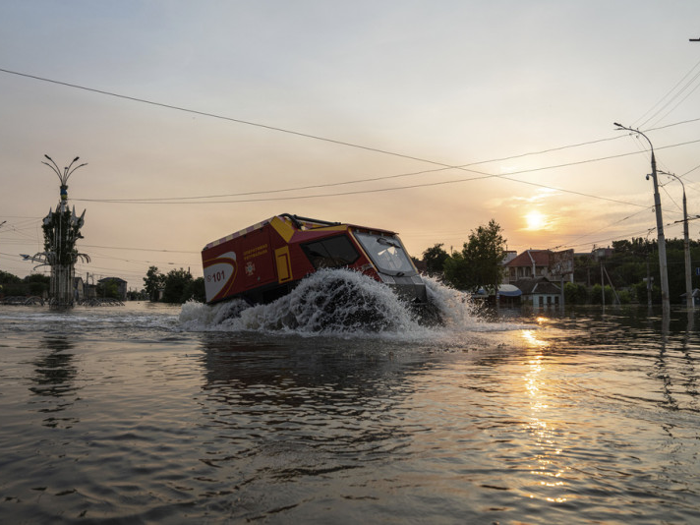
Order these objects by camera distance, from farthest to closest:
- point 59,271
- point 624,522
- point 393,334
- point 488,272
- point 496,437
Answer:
point 488,272
point 59,271
point 393,334
point 496,437
point 624,522

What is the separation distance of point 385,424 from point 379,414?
31 cm

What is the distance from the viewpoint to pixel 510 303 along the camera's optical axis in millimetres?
76151

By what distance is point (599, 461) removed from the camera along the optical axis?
273 cm

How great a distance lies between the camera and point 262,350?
865 centimetres

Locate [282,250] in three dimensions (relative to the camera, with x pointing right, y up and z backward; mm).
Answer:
(-1782, 321, -13689)

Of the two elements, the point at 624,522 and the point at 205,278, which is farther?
the point at 205,278

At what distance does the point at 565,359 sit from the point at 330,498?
232 inches

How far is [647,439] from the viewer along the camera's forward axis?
3.12 metres

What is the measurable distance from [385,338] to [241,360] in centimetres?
378

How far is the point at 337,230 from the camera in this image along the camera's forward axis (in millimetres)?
12523

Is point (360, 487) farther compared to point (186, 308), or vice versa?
point (186, 308)

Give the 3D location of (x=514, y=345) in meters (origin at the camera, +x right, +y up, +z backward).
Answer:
(2.97, -1.50, -9.34)

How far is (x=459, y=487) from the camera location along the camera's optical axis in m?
2.38

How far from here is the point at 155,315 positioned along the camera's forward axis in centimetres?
2568

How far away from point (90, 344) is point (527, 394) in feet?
25.7

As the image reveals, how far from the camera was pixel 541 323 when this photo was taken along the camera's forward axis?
17.1 meters

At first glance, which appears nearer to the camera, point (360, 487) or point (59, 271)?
point (360, 487)

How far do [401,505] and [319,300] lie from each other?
33.0 feet

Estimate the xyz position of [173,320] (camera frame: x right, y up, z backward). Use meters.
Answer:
(-6.75, -2.24, -19.77)

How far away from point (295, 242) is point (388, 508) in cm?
1135

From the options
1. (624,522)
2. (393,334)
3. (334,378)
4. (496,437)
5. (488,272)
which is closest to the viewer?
(624,522)

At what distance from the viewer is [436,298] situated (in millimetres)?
13243
